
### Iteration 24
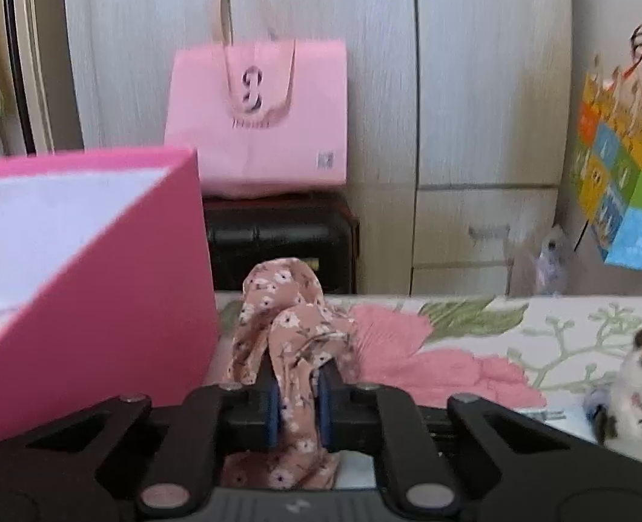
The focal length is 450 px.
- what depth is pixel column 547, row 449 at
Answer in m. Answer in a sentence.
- The depth is 0.073m.
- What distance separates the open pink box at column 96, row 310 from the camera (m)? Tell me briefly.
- Looks like 0.118m.
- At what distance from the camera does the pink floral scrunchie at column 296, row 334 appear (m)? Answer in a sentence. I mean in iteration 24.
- That's 0.140m.

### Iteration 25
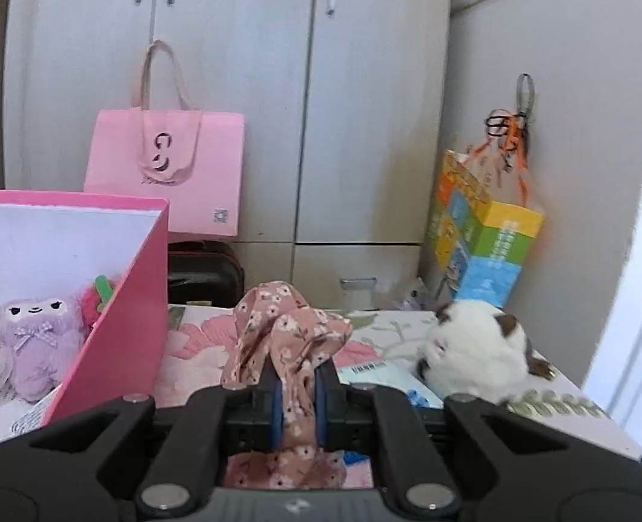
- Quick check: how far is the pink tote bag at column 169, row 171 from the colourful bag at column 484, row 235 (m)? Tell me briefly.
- Roughly 0.587m in a straight line.
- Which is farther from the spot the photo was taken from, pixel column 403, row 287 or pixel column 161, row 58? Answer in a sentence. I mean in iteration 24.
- It's pixel column 403, row 287.
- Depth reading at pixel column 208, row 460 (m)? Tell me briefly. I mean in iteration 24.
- Maybe 0.069m.
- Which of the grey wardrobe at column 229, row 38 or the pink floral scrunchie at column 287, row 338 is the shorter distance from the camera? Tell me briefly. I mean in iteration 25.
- the pink floral scrunchie
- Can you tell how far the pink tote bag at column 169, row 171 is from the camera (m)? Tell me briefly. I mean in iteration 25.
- Somewhere near 0.829m.
